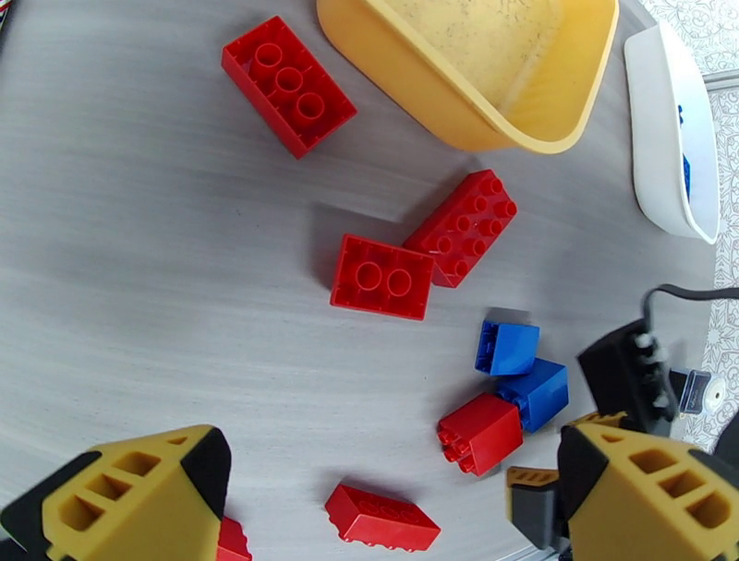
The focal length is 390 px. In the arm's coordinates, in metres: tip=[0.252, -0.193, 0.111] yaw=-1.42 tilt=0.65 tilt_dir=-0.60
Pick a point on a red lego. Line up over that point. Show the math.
Red lego: at (370, 519)
Spot straight below the gripper: (287, 366)
Gap right in the image ~ 0.029 m
Gap up in the image ~ -0.083 m
Image right, in the arm's axes = (cos(yaw), sin(yaw)) = (cos(-1.42), sin(-1.42)) = (0.150, -0.989)
Image up, in the arm's axes = (-sin(yaw), cos(yaw)) = (0.989, 0.150)
Move = gap right * image right + gap up * image up = 0.029 * (0.150, -0.989) + (-0.083) * (0.989, 0.150) = (-0.078, -0.041) m
New position = tip + move = (0.252, -0.193) + (-0.078, -0.041) = (0.174, -0.234) m
Distance to move = sqrt((-0.078)**2 + (-0.041)**2) = 0.088 m
Lined up to begin with (within 0.02 m)? 0.088 >= 0.02, so no
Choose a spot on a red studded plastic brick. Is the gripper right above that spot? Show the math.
Red studded plastic brick: at (291, 90)
Spot straight below the gripper: (287, 366)
Gap right in the image ~ -0.004 m
Gap up in the image ~ 0.130 m
Image right, in the arm's axes = (cos(yaw), sin(yaw)) = (cos(-1.42), sin(-1.42)) = (0.150, -0.989)
Image up, in the arm's axes = (-sin(yaw), cos(yaw)) = (0.989, 0.150)
Move = gap right * image right + gap up * image up = -0.004 * (0.150, -0.989) + 0.130 * (0.989, 0.150) = (0.128, 0.023) m
New position = tip + move = (0.252, -0.193) + (0.128, 0.023) = (0.380, -0.170) m
Distance to move = sqrt(0.128**2 + 0.023**2) = 0.130 m
Lined up (within 0.02 m)? 0.130 >= 0.02, so no
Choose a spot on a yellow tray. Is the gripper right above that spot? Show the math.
Yellow tray: at (490, 75)
Spot straight below the gripper: (287, 366)
Gap right in the image ~ 0.126 m
Gap up in the image ~ 0.174 m
Image right, in the arm's axes = (cos(yaw), sin(yaw)) = (cos(-1.42), sin(-1.42)) = (0.150, -0.989)
Image up, in the arm's axes = (-sin(yaw), cos(yaw)) = (0.989, 0.150)
Move = gap right * image right + gap up * image up = 0.126 * (0.150, -0.989) + 0.174 * (0.989, 0.150) = (0.191, -0.099) m
New position = tip + move = (0.252, -0.193) + (0.191, -0.099) = (0.443, -0.292) m
Distance to move = sqrt(0.191**2 + (-0.099)**2) = 0.215 m
Lined up (within 0.02 m)? 0.215 >= 0.02, so no
